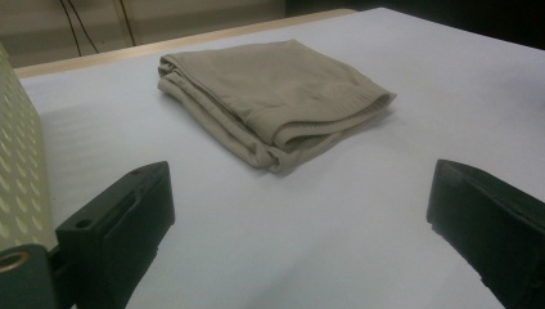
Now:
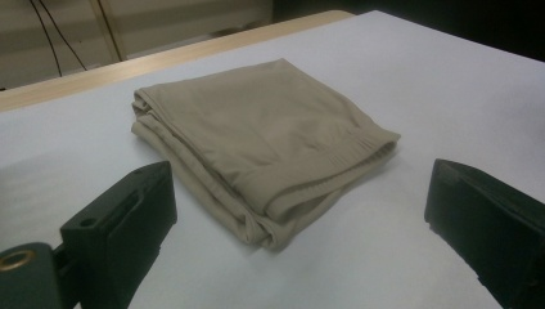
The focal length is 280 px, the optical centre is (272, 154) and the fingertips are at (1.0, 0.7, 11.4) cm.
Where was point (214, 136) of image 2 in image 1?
[230, 88]
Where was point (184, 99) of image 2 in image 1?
[205, 62]
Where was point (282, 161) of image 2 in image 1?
[289, 106]
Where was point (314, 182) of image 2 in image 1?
[316, 122]
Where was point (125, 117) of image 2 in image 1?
[150, 80]
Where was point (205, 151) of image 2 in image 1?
[222, 96]
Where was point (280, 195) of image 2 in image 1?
[287, 127]
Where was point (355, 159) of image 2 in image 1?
[354, 108]
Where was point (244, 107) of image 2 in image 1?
[257, 71]
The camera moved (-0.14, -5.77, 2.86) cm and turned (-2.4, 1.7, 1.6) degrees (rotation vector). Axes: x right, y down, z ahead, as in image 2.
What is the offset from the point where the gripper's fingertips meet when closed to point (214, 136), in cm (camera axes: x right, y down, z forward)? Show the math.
Match in image 1: (230, 88)
Lens distortion: small
With the camera's turn undone = (230, 88) rotated by (2.4, -1.7, -1.6) degrees = (219, 76)
Disparity in y = 76 - 136 = -60 px
Pixels from centre = 76 - 154 = -78 px
Depth = (focal length · move down - pixels from centre · move ahead) / disparity = (280 · (-5.77) - (-78) · 2.86) / (-60) = (-1615.6 - (-223.08)) / (-60) = -1392.52 / (-60) = 23.2 cm
Right of the camera = (x - centre x) · depth / focal length = (214 - 272) · 23.2 / 280 = -4.8 cm
Down from the camera = (y - centre y) · depth / focal length = (136 - 154) · 23.2 / 280 = -1.5 cm
From the fingertips = (right, down, depth) - fingertips = (-4.8, -1.5, 23.2) - (1.0, 0.7, 11.4) = (-5.8, -2.2, 11.8) cm
Between the fingers? no
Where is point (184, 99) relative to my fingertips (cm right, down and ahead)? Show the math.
Match in image 1: (205, 62)
Lens distortion: small
With the camera's turn undone = (205, 62) rotated by (2.4, -1.7, -1.6) degrees = (192, 50)
Disparity in y = 50 - 99 = -49 px
Pixels from centre = 50 - 154 = -104 px
Depth = (focal length · move down - pixels from centre · move ahead) / disparity = (280 · (-5.77) - (-104) · 2.86) / (-49) = (-1615.6 - (-297.44)) / (-49) = -1318.16 / (-49) = 26.9 cm
Right of the camera = (x - centre x) · depth / focal length = (184 - 272) · 26.9 / 280 = -8.5 cm
Down from the camera = (y - centre y) · depth / focal length = (99 - 154) · 26.9 / 280 = -5.3 cm
From the fingertips = (right, down, depth) - fingertips = (-8.5, -5.3, 26.9) - (1.0, 0.7, 11.4) = (-9.5, -6.0, 15.5) cm
Between the fingers? no
